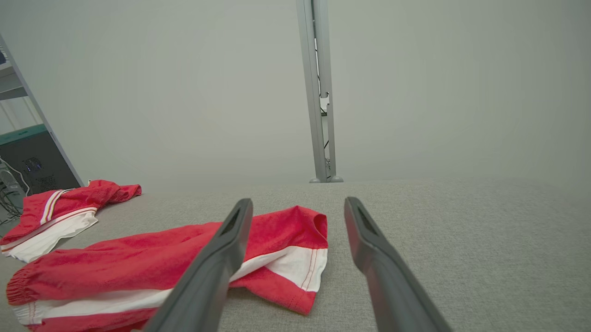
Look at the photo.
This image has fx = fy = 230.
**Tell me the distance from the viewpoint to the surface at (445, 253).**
I'd say 24.5 cm.

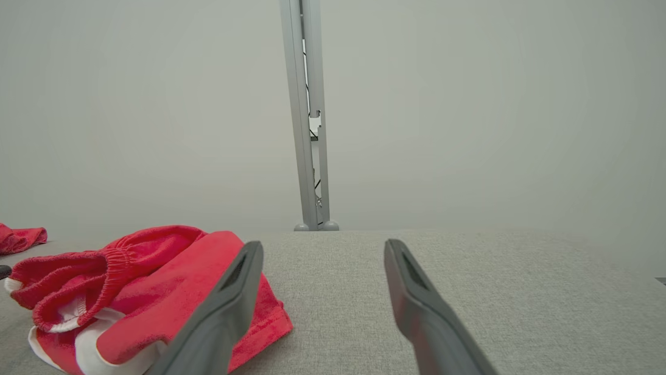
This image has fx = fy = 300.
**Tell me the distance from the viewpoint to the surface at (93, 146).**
I'd say 68.0 cm.

